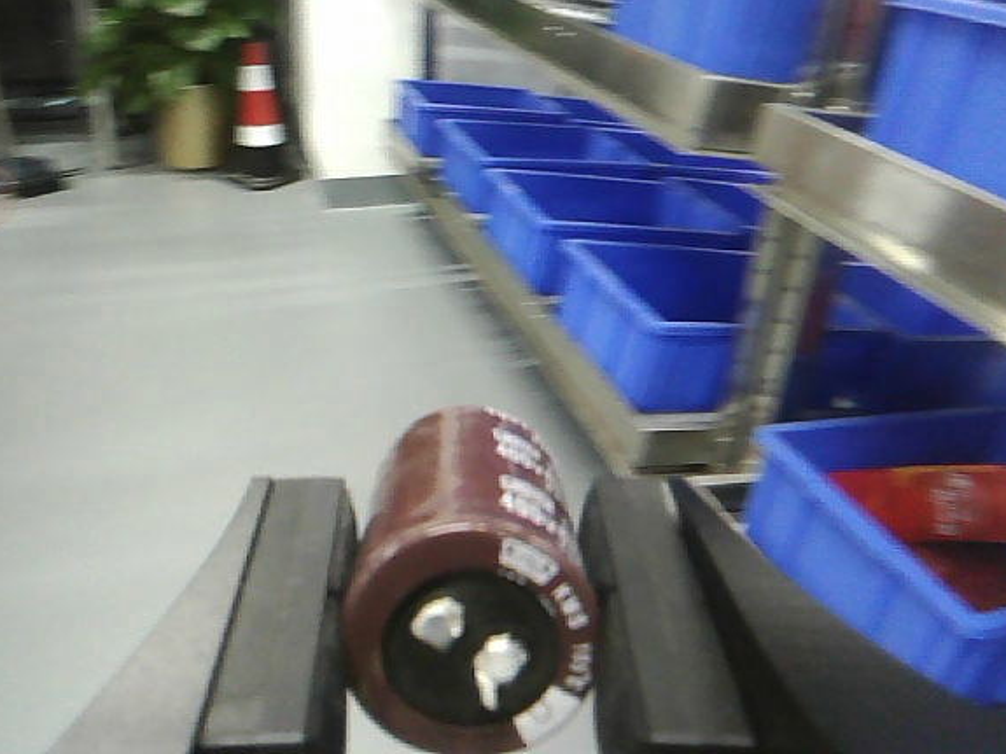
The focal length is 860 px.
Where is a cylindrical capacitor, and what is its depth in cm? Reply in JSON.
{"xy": [466, 588], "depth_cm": 10.7}
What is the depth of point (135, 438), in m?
1.794
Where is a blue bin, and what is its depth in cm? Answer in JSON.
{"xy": [886, 588], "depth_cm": 91.8}
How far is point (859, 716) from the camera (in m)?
0.073
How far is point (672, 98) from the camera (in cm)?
127.2
